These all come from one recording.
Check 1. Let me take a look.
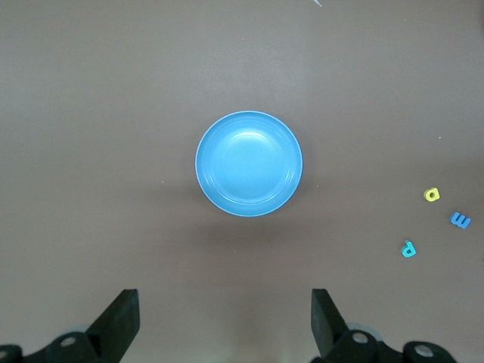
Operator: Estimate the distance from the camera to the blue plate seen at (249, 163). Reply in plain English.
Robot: The blue plate seen at (249, 163) has a depth from the camera of 55.9 cm.
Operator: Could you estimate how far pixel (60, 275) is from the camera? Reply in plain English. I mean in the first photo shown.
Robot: The z-distance from the camera to pixel (60, 275) is 61.4 cm.
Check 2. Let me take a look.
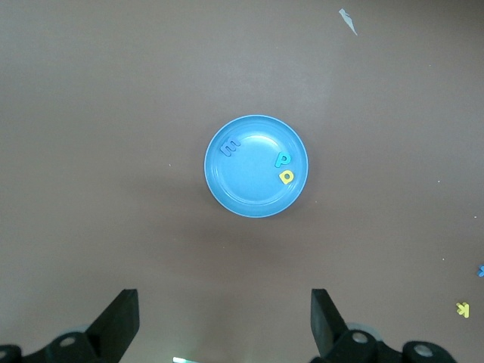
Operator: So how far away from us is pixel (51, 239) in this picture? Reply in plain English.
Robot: From the viewpoint of this photo, pixel (51, 239) is 62.0 cm away.
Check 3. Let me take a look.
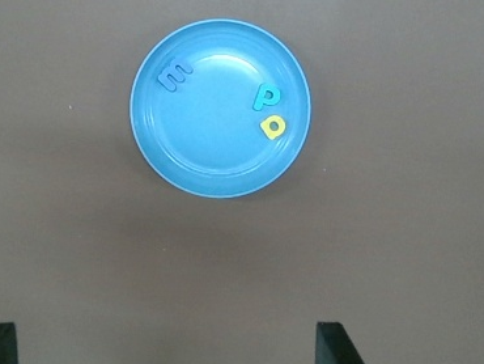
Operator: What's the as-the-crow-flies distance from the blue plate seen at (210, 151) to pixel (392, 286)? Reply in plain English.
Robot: The straight-line distance between the blue plate seen at (210, 151) and pixel (392, 286) is 28.2 cm.
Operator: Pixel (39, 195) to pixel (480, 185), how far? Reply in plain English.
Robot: Pixel (39, 195) and pixel (480, 185) are 52.1 cm apart.
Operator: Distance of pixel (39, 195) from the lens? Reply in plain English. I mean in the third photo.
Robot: The z-distance from the camera to pixel (39, 195) is 59.0 cm.
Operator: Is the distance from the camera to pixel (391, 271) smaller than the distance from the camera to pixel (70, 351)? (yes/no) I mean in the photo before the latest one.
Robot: No.
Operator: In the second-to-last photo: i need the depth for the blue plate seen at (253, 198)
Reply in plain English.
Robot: The z-distance from the camera to the blue plate seen at (253, 198) is 58.7 cm.
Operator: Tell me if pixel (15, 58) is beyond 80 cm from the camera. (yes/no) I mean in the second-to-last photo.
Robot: No.
